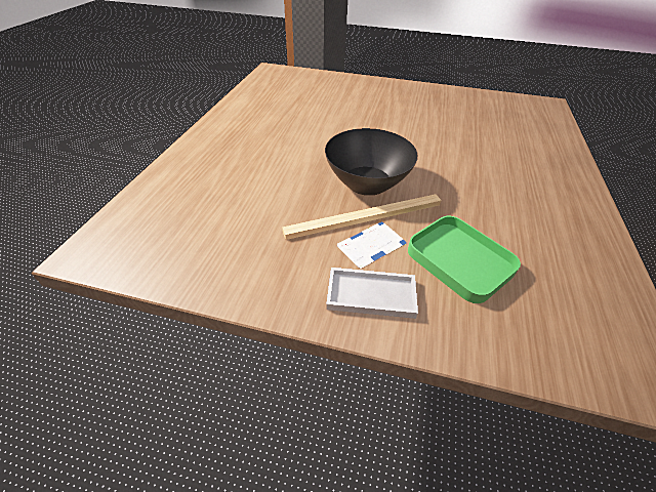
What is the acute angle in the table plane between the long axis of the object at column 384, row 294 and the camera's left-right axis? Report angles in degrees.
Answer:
6
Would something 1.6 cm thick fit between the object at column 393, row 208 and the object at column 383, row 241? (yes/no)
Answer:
No
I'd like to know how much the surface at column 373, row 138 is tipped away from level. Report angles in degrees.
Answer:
65
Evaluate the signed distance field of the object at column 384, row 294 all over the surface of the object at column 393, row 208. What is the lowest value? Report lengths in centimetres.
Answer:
7.8
